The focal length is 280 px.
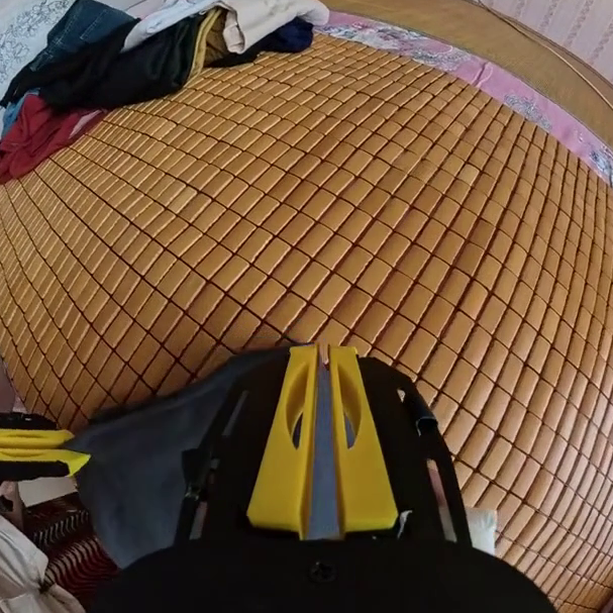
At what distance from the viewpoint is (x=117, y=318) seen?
24.4cm

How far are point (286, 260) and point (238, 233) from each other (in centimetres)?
5.6

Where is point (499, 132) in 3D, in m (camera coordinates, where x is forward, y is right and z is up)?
(0.305, 0.263, 0.256)

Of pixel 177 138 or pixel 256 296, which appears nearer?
pixel 256 296

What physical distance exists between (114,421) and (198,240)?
0.187 metres

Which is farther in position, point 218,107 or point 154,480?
point 218,107

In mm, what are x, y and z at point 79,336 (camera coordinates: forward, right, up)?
(242, -239, -23)

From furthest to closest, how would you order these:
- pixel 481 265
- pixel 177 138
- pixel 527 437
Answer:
pixel 177 138
pixel 481 265
pixel 527 437

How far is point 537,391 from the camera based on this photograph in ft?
0.648

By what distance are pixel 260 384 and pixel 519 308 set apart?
0.256 meters

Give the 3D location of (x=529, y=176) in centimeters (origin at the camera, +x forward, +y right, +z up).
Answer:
(27.6, 28.0, 17.8)

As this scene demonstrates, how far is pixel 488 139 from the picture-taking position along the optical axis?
298 mm

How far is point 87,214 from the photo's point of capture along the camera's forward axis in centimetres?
29.3

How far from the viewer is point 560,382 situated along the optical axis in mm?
197

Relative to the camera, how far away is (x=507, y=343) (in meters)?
0.214

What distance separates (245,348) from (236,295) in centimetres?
4.8

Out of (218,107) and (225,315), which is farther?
(218,107)

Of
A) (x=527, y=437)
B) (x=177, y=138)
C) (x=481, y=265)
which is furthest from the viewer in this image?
(x=177, y=138)

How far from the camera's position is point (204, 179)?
0.292m

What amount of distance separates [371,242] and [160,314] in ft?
0.670

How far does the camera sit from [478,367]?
0.209 m

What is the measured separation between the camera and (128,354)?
232 mm

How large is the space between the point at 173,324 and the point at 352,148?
0.262 m
